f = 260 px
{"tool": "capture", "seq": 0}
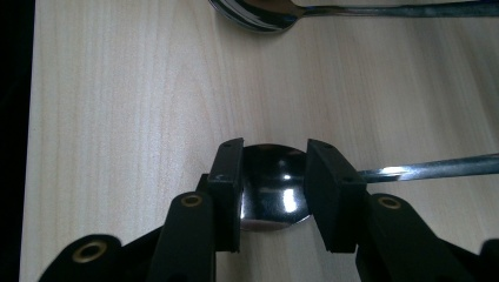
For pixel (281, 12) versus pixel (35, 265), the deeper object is pixel (281, 12).
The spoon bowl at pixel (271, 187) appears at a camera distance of 9.3cm.
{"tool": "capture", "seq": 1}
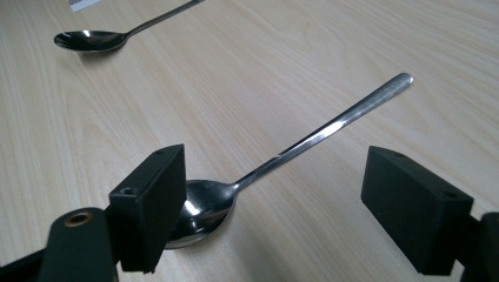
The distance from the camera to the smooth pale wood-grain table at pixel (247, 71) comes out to 18.6cm.
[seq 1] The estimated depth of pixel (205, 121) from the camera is 17.0cm.
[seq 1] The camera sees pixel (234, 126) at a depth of 16.5cm.
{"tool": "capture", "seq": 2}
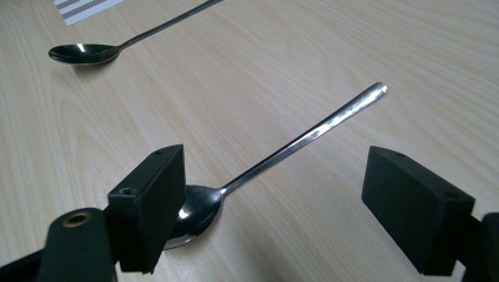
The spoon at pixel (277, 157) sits 16.2cm from the camera.
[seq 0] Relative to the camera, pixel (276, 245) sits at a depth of 11.0cm.
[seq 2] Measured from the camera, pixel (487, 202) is 13.6cm away.
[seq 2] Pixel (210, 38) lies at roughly 22.6cm from the camera.
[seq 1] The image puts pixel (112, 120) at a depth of 17.9cm.
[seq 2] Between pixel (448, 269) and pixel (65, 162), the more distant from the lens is pixel (65, 162).
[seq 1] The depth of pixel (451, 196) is 6.4cm.
